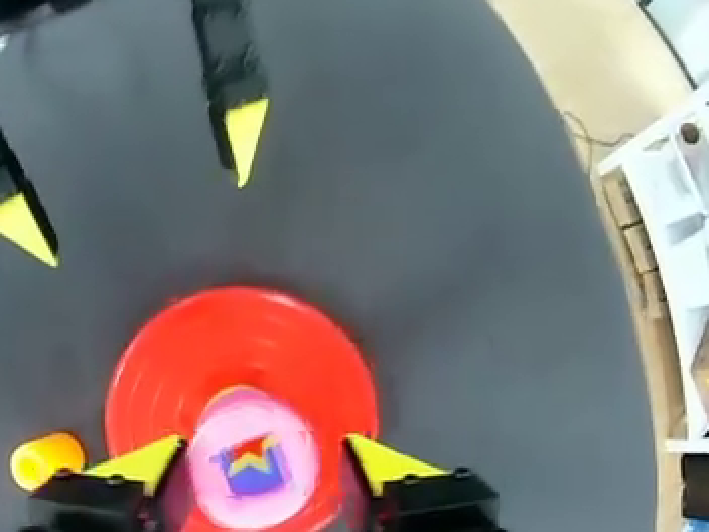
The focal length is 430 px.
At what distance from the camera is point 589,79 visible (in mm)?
1518

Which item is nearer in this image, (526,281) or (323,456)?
(323,456)

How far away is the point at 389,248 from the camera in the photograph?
1.007 feet

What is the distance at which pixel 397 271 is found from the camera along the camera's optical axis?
0.998 ft

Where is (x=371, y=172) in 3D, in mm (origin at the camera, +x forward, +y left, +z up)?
(320, -14, 71)

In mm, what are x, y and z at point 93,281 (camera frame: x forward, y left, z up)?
(253, 177, -9)

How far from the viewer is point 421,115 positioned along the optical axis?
0.345m

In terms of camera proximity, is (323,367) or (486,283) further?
(486,283)

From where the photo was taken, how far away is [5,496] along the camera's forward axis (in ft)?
0.632

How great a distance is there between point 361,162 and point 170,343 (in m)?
0.191

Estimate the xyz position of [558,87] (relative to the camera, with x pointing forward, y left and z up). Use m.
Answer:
(1.441, -0.830, 0.698)

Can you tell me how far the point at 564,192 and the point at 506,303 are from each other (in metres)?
0.133

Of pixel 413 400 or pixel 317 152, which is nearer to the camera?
pixel 413 400

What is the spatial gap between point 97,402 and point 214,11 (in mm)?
242

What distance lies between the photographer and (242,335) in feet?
0.812

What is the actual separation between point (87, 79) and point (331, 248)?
258mm

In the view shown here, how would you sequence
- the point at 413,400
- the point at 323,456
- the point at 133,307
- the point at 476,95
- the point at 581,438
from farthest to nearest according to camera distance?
the point at 476,95
the point at 581,438
the point at 413,400
the point at 133,307
the point at 323,456

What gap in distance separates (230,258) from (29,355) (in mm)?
163

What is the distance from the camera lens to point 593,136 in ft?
4.634

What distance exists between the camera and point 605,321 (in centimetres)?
33.8

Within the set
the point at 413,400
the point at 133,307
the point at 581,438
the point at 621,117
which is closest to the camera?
the point at 133,307

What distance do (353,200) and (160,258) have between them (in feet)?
0.472

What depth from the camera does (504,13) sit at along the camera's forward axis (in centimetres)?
151.2
